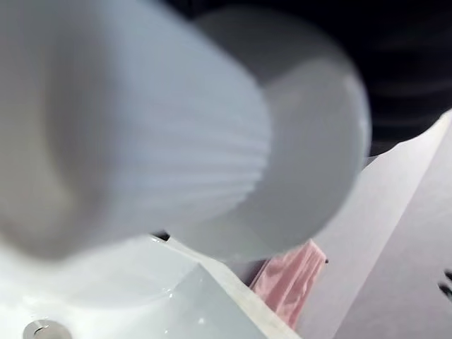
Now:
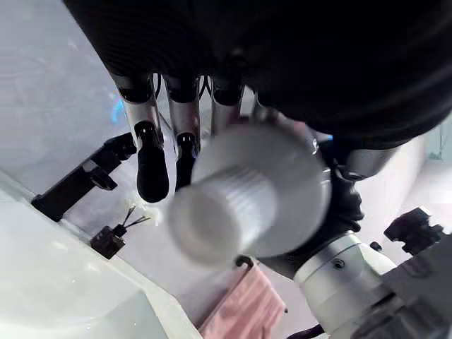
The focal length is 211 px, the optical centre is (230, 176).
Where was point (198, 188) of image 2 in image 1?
moved
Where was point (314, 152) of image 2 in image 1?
moved
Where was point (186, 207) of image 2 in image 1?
moved
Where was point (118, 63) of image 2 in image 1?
on the gripper
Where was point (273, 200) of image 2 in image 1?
moved
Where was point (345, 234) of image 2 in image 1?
moved
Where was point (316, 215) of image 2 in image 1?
moved
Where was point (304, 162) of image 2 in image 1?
moved
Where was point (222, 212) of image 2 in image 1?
moved
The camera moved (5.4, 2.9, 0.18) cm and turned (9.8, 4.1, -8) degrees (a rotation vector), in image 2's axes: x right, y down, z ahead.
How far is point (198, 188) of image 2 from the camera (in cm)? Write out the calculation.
Match in image 1: it moved, so can't triangulate
Estimated depth ≈ 8.3 cm
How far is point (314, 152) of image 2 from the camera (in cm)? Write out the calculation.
Match in image 1: it moved, so can't triangulate
Estimated depth ≈ 12.2 cm
